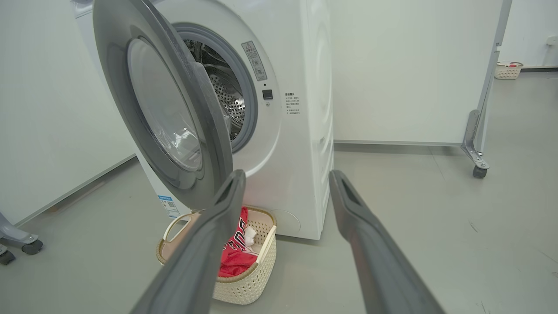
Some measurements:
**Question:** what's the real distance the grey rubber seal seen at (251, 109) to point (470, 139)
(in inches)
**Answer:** approx 37.2 inches

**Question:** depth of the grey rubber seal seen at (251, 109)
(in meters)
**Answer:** Roughly 0.501 meters from the viewpoint.

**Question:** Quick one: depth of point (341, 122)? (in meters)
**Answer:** It's 1.028 meters away.

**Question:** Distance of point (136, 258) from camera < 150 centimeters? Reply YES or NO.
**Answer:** YES

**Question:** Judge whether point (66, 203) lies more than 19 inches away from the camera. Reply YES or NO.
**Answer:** YES

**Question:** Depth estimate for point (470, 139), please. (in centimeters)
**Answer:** 86.6 centimeters, roughly.

